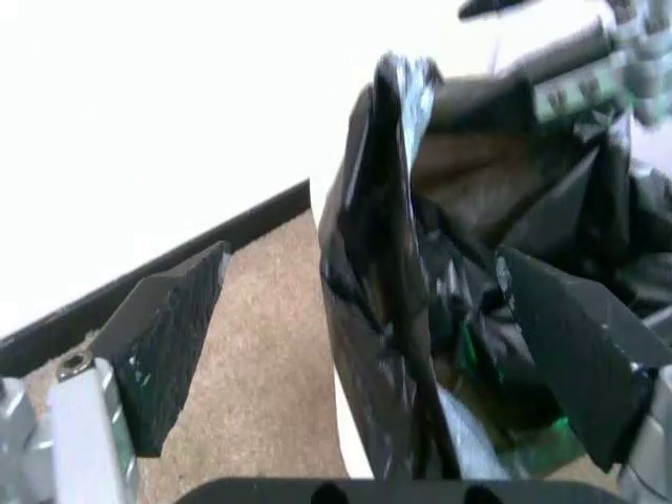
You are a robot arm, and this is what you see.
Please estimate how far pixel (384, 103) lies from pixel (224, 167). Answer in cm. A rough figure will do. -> 48 cm
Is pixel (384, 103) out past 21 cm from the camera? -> no
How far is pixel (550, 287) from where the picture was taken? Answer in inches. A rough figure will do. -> 4 in
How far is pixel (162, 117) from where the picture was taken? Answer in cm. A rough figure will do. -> 48 cm
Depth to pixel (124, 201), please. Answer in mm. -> 481 mm
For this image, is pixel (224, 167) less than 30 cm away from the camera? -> no
